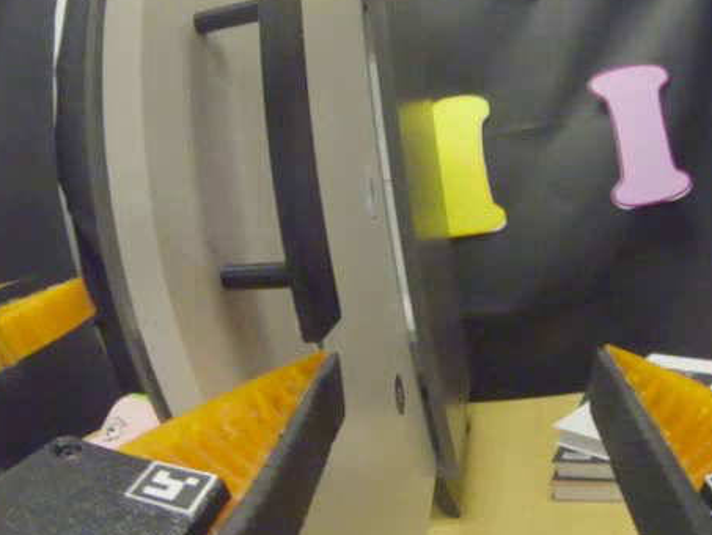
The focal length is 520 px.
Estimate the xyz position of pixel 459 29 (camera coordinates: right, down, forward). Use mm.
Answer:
(218, -598, 990)

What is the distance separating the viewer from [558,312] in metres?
1.053

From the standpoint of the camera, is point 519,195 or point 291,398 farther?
point 519,195

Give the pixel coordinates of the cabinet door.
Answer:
(208,106)

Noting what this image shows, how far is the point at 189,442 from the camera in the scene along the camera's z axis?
11.3 cm

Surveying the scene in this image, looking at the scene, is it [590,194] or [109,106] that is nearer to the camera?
[109,106]

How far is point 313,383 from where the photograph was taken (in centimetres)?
15.2

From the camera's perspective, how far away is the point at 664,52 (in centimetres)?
83.2

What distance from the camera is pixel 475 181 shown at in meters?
1.052

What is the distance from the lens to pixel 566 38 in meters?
0.916

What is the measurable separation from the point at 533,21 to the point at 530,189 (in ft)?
1.426

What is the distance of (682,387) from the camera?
0.113m

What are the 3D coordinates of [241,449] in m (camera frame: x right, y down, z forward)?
(-0.029, 0.050, 0.113)

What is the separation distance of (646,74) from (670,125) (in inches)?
5.33

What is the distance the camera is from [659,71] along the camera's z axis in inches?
33.21

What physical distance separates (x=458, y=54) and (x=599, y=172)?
17.13 inches

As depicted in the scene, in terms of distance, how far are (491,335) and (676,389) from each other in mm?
1040
